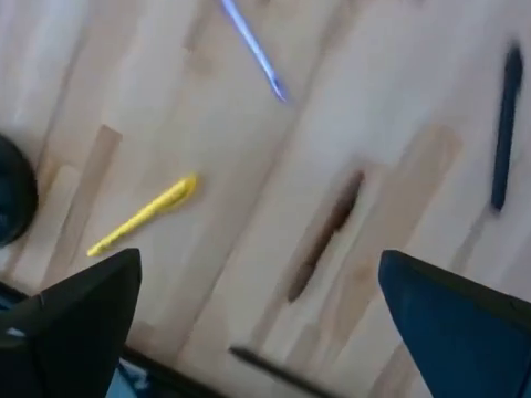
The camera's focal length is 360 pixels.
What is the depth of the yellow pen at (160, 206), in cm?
37.1
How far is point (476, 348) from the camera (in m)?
0.070
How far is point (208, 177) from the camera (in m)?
0.339
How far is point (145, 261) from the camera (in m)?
0.360
